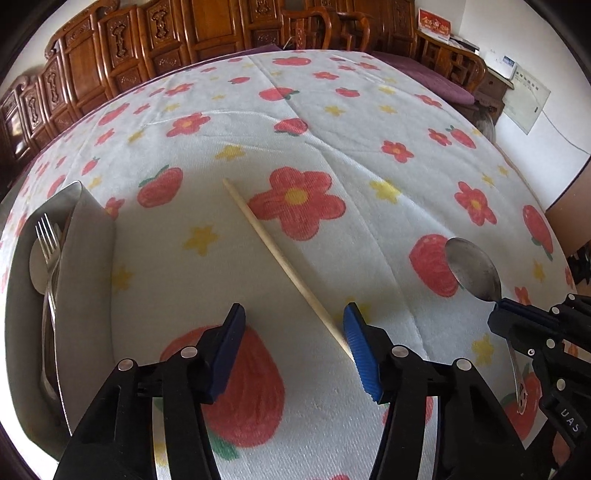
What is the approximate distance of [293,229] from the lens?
15.4cm

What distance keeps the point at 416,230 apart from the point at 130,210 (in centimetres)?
24.2

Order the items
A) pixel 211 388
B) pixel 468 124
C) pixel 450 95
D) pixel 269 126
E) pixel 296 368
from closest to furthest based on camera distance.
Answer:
1. pixel 211 388
2. pixel 296 368
3. pixel 269 126
4. pixel 468 124
5. pixel 450 95

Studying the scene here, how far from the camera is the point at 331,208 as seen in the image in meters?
0.162

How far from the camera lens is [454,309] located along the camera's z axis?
0.415ft

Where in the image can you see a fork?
(47, 243)

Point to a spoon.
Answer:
(34, 265)

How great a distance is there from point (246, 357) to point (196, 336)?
33mm

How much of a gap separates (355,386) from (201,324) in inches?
3.82

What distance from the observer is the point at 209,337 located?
0.087m

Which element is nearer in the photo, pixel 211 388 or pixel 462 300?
pixel 211 388

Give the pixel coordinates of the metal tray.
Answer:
(88,281)

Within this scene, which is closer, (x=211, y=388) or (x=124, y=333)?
(x=211, y=388)

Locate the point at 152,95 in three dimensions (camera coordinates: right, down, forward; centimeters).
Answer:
(-27.7, -30.5, 29.8)

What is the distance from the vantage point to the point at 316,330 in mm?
123

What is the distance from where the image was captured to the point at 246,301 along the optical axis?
5.15 inches

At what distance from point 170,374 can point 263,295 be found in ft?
0.255

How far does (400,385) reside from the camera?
58 millimetres

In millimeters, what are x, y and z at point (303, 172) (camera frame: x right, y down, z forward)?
(7, -64, 179)

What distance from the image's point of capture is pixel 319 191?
170 millimetres

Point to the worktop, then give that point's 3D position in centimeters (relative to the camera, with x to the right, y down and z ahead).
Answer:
[332, 122], at (4.1, -14.1, 21.8)

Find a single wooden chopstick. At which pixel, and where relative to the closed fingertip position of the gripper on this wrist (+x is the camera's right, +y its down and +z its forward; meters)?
(284,265), offset (-0.006, -0.026, 0.009)
